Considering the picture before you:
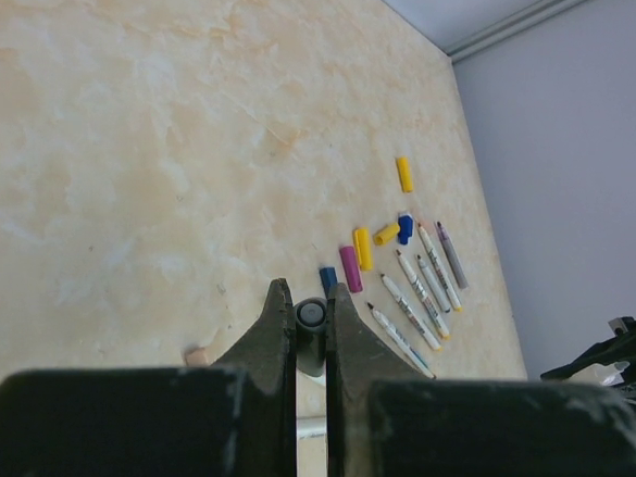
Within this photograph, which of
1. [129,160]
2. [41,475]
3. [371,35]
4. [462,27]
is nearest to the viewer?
[41,475]

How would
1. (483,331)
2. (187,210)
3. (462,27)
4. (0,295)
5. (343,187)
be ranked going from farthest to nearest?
(462,27)
(483,331)
(343,187)
(187,210)
(0,295)

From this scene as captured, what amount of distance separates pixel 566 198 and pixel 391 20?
431 mm

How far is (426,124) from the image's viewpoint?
2.048 ft

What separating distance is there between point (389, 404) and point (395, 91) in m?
0.57

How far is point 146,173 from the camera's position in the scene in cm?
24.5

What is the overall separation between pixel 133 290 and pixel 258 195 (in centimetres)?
12.1

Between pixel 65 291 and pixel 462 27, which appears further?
pixel 462 27

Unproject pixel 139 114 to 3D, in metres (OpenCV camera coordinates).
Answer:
(-0.106, -0.074, 0.250)

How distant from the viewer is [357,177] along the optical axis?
0.43 metres

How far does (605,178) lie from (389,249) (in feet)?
1.61

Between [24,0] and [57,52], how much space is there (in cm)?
2.7

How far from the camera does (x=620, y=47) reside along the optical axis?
68.9 centimetres

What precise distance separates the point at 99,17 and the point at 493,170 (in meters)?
0.73

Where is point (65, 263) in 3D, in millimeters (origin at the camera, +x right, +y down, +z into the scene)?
(-121, 12, 200)

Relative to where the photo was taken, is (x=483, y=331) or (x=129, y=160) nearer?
(x=129, y=160)

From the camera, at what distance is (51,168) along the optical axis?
8.04 inches

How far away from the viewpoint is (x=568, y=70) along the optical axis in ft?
2.41

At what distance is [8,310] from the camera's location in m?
0.18

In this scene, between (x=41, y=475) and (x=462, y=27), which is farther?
(x=462, y=27)

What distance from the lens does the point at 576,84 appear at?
28.64 inches

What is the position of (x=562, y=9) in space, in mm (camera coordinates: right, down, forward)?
(421, -395, 728)

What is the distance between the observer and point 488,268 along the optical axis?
70.0 centimetres
